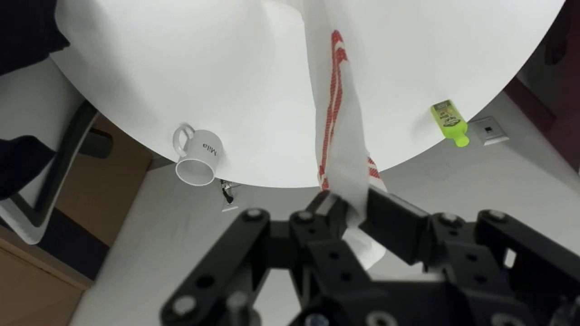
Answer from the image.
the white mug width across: 3.6 inches
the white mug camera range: 27.7 inches
